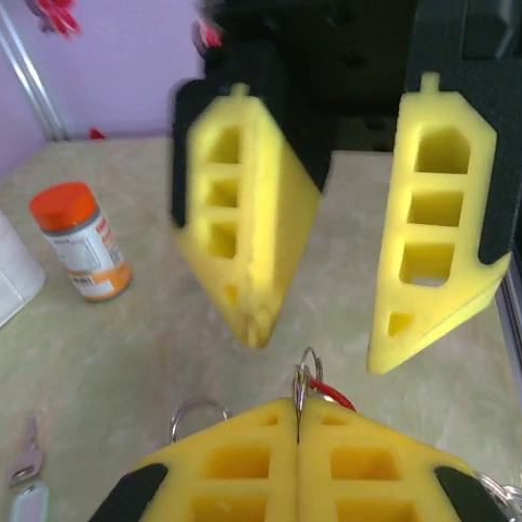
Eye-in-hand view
> Suppose another picture is butted against this photo's left edge. Is the bottle at (87, 261) nearer that shared border than the opposite edge?
yes
> After mirroring the image left-to-right, on which side of the gripper, right or left, would the orange cap at (63, 204) sit?
right
> If the bottle at (87, 261) were pushed to the right in the image, would it end up nearer the photo's centre?
yes
